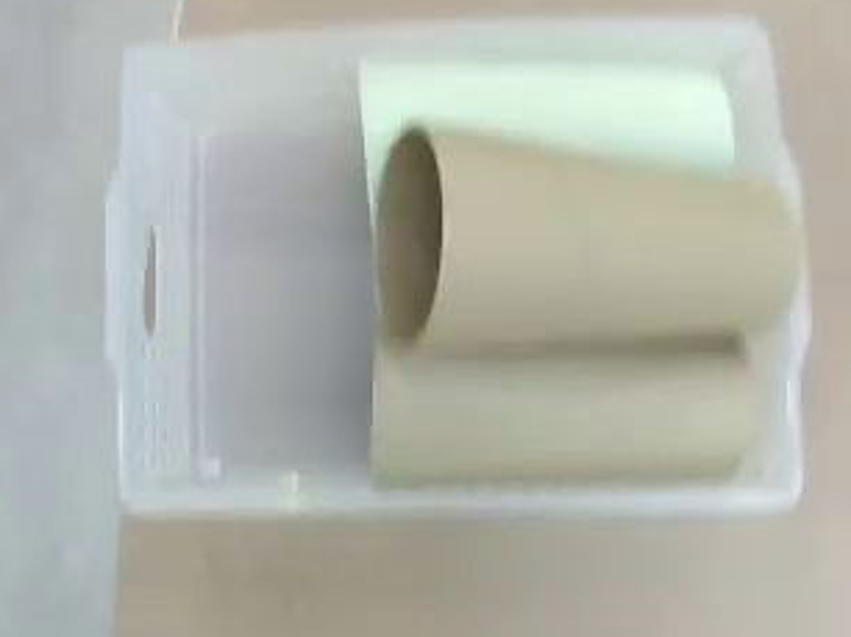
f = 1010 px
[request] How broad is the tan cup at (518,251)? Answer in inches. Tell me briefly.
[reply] Roughly 2.8 in.
